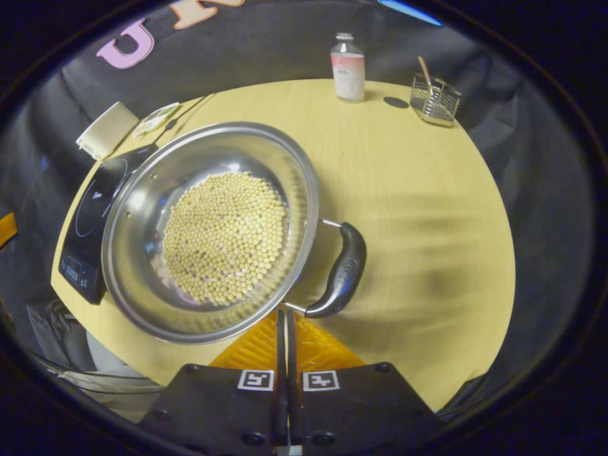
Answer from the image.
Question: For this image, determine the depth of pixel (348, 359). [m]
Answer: 0.080 meters

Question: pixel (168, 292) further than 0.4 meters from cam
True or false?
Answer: false

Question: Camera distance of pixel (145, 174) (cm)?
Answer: 22.2 centimeters

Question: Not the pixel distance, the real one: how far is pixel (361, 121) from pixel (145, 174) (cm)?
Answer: 37.4 centimeters

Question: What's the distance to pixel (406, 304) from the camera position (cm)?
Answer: 18.7 centimeters

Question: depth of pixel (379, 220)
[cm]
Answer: 23.3 centimeters

